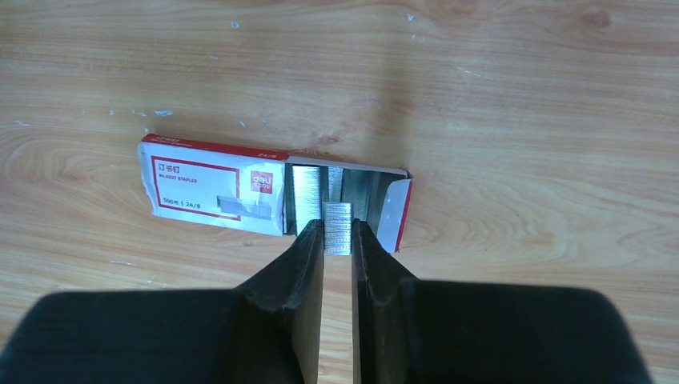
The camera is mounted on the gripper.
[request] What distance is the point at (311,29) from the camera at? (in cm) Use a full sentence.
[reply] The point at (311,29) lies at roughly 13.4 centimetres from the camera.
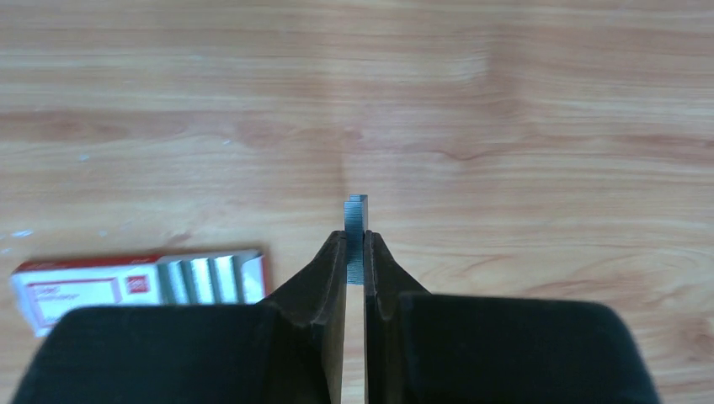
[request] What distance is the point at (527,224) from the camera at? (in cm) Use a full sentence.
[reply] The point at (527,224) lies at roughly 21.2 centimetres from the camera.
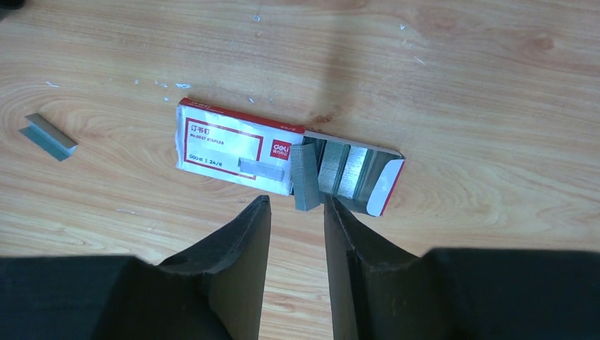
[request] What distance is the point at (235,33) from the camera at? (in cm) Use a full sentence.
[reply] The point at (235,33) lies at roughly 15.0 centimetres from the camera.
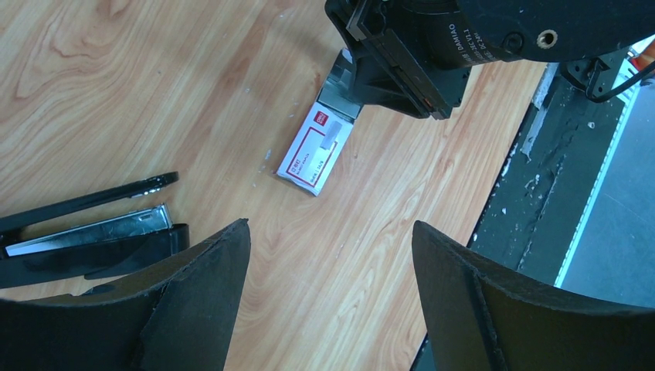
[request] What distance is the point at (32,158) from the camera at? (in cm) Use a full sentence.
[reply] The point at (32,158) lies at roughly 22.5 centimetres from the camera.
